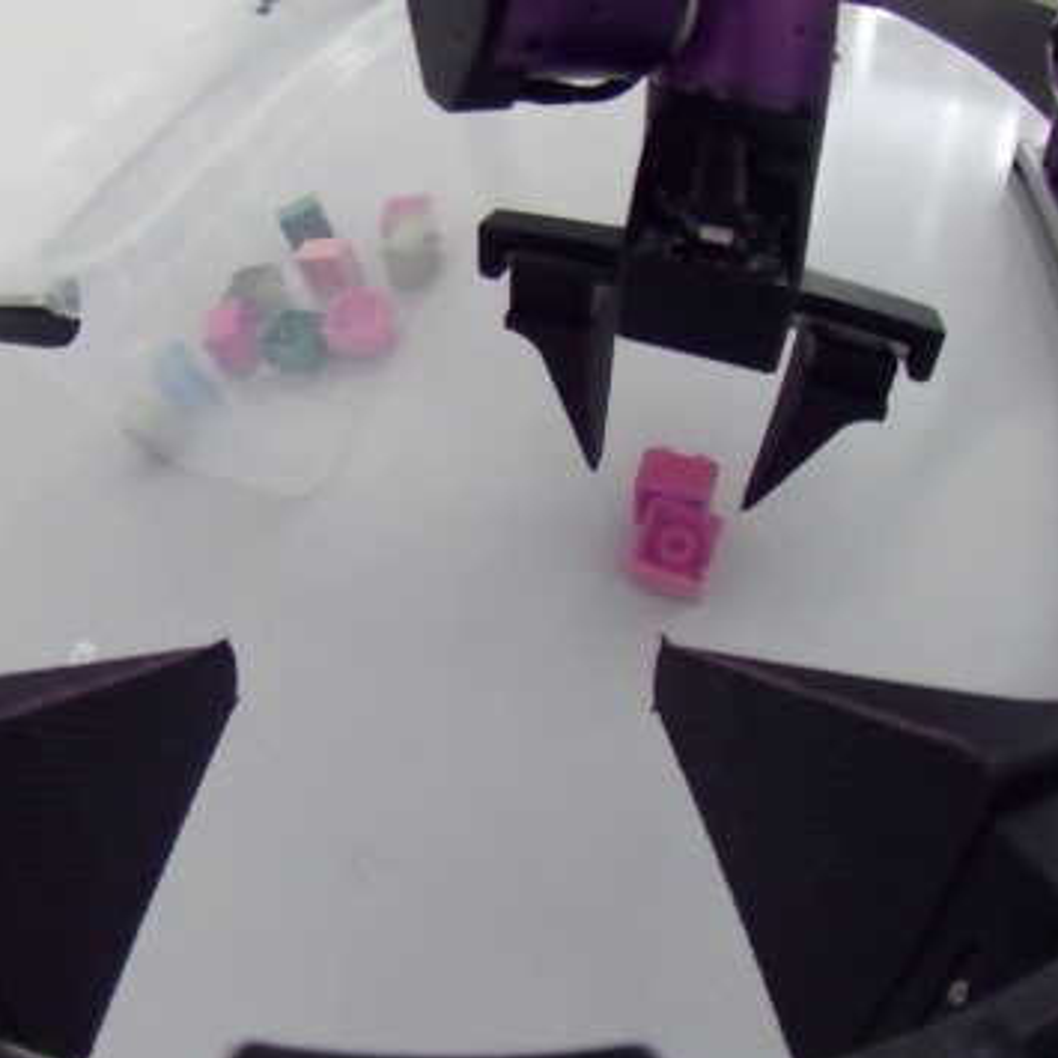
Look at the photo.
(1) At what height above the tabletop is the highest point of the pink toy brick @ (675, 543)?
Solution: about 0.8 inches
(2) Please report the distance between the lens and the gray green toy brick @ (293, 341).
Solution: about 12.0 inches
